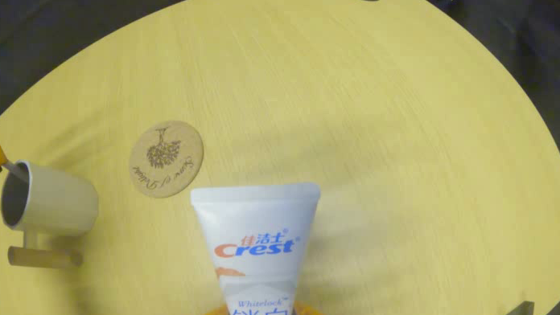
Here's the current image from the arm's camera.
which nearer the beige cup at <51, 203> vs the white toothpaste tube at <258, 255>:
The white toothpaste tube.
deeper of the surface at <107, 144> and the surface at <435, 300>:
The surface at <107, 144>.
the round wooden coaster at <166, 159> depth estimate:
11 inches.
distance camera to the surface at <113, 305>:
8 inches.
the surface at <326, 259>/the surface at <119, 195> farther from lens:
The surface at <119, 195>.
3D distance between the surface at <326, 259> and the round wooden coaster at <166, 159>:
8 inches.
dist the white toothpaste tube at <258, 255> to the beige cup at <51, 203>:
9 inches.
